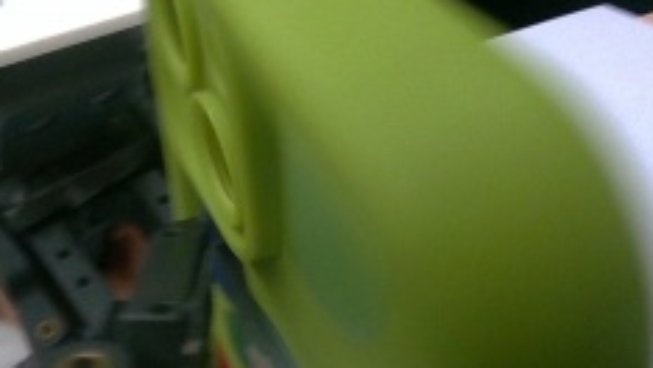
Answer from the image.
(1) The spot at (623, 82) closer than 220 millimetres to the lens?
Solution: No
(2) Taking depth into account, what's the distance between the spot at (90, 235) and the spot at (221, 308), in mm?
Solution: 67 millimetres
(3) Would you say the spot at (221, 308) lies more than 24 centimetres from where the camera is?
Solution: No
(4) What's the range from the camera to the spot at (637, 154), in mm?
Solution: 372 millimetres
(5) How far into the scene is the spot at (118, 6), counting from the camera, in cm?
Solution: 12.9 centimetres
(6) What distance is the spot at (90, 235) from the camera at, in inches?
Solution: 6.6 inches
